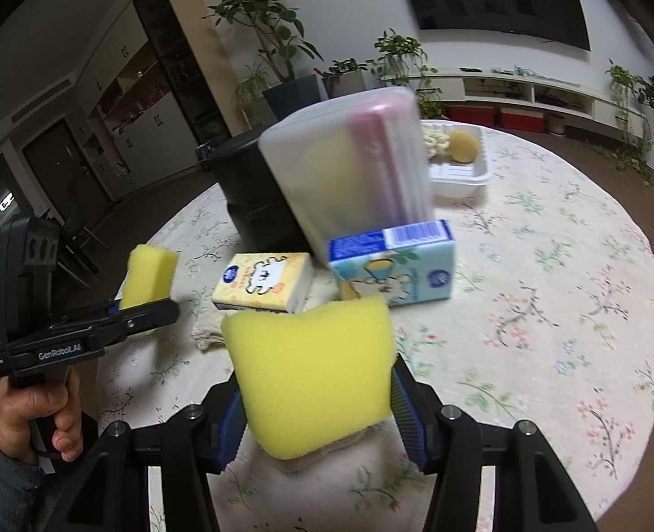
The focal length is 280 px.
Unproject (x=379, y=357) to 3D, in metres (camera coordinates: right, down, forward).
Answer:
(0.020, 0.034, 0.097)

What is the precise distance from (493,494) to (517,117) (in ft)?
6.857

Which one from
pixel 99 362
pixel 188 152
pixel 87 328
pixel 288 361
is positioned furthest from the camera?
pixel 188 152

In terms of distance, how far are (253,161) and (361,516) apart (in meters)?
0.242

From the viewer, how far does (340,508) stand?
9.8cm

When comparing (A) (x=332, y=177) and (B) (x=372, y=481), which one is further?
(A) (x=332, y=177)

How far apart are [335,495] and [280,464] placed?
0.037m

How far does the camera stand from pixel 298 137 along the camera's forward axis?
153mm

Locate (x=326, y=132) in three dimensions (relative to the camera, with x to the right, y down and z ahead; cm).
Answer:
(0.0, -7.6, 14.3)

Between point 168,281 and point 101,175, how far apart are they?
523.7cm

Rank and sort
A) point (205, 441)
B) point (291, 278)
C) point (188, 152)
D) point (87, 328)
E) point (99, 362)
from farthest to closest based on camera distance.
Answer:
point (188, 152) > point (99, 362) > point (291, 278) > point (87, 328) > point (205, 441)

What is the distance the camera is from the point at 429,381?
138 mm

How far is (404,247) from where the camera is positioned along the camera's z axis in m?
0.147

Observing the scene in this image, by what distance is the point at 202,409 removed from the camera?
0.071 m

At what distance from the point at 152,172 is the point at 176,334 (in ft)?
12.036

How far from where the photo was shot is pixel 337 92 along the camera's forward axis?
1.584 meters

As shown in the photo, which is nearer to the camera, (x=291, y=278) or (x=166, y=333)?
(x=291, y=278)

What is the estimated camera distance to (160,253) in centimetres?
17.7

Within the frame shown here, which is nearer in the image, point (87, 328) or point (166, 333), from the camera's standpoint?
point (87, 328)

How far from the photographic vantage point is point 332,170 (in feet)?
0.518

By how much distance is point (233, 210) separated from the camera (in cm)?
23.2

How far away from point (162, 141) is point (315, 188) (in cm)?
327.4

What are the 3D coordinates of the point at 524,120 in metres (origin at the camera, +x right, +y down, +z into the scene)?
(1.343, -1.028, 1.326)
